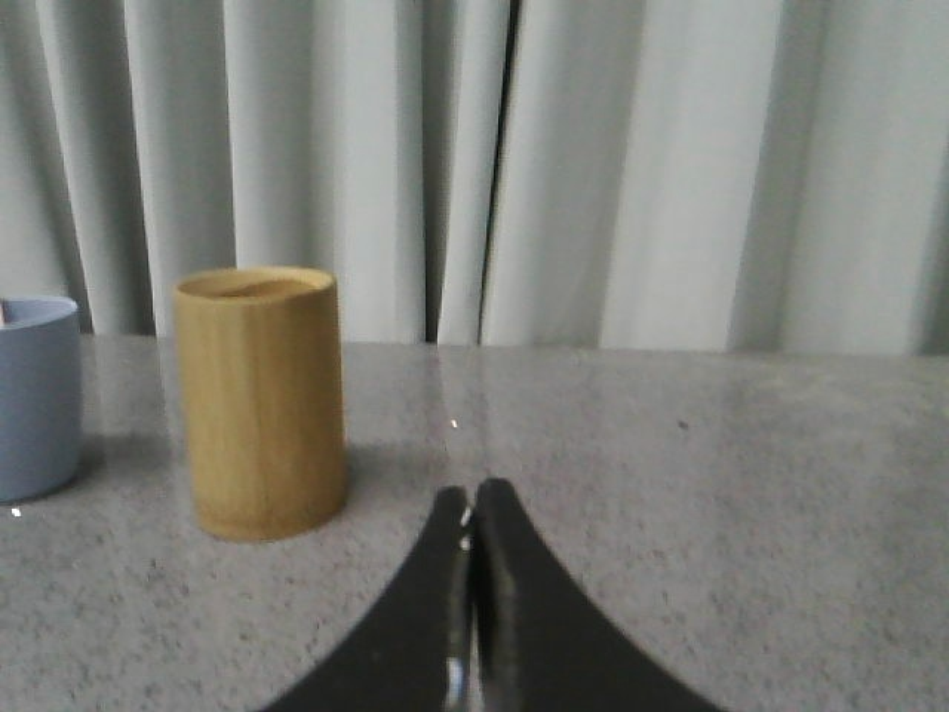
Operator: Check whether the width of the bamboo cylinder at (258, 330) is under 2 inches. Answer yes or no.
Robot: No.
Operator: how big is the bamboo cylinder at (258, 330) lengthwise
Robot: 6 inches.
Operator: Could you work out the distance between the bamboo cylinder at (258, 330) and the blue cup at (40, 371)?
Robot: 6 inches.
